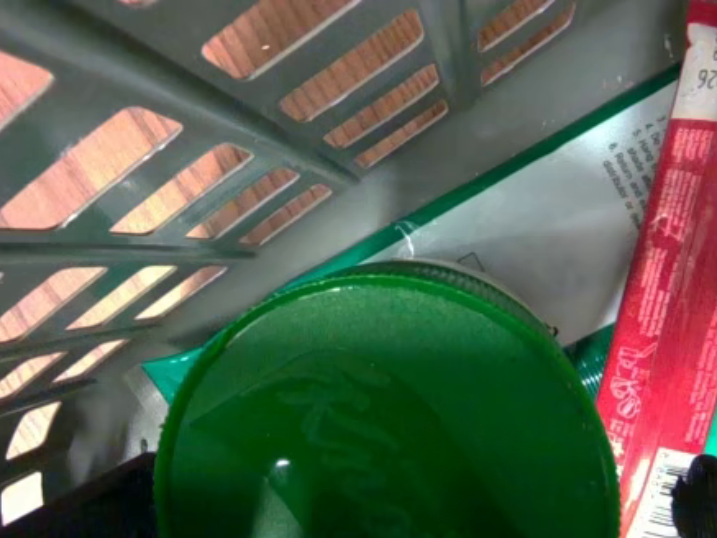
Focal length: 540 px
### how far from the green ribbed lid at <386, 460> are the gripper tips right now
approx 2.7 cm

